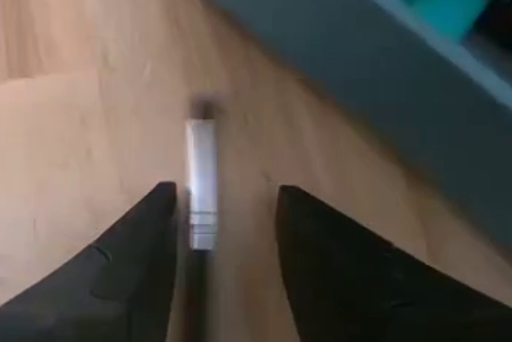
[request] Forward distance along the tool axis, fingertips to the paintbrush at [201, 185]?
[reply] 7 millimetres
